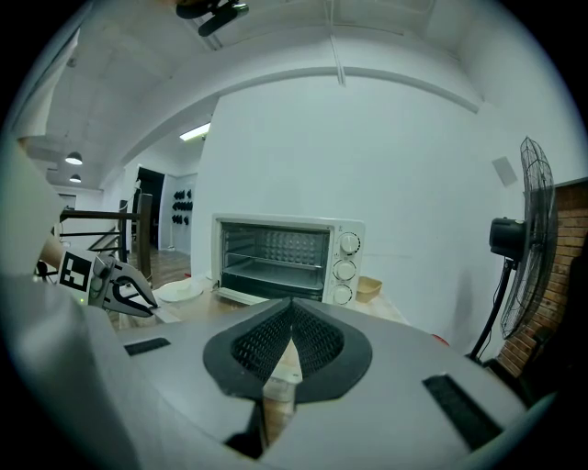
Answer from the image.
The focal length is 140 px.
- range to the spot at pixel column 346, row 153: 0.664 m.
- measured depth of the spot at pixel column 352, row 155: 0.658 m.
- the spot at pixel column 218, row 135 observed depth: 0.838 m.
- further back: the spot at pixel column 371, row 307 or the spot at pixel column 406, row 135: The spot at pixel column 406, row 135.
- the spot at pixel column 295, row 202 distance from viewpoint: 0.730 m.
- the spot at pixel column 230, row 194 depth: 0.812 m.
